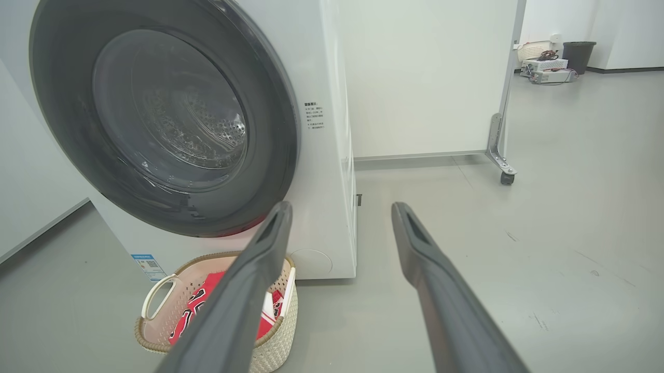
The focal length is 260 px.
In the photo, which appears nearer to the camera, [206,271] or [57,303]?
[206,271]

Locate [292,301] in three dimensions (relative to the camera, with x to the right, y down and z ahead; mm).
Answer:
(-66, 210, 463)

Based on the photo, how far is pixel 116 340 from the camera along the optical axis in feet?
1.82

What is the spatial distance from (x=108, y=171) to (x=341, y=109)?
448 millimetres

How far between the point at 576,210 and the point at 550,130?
2.309ft

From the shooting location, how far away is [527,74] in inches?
88.37

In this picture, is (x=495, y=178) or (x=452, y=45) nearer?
(x=452, y=45)

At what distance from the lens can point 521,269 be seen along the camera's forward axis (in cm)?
58.3

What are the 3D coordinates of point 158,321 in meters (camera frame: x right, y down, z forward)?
(-0.313, 0.250, 0.458)

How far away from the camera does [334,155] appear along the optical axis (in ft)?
1.40

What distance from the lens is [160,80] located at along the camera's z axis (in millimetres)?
415

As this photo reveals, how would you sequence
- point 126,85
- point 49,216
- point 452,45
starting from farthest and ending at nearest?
1. point 49,216
2. point 452,45
3. point 126,85

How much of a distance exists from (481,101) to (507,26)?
9.16 inches

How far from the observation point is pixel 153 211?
48.5cm

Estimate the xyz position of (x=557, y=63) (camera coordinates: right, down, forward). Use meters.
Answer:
(1.975, -1.058, 2.095)

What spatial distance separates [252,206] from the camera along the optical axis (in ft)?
1.47

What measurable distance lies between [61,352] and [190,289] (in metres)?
0.35

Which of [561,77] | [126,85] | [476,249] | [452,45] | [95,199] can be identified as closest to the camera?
[126,85]

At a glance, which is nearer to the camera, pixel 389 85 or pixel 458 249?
pixel 458 249

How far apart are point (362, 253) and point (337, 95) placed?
1.444 ft

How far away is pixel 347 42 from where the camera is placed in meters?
0.83

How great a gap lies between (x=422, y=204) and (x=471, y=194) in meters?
0.18

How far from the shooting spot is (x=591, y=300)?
1.622 feet
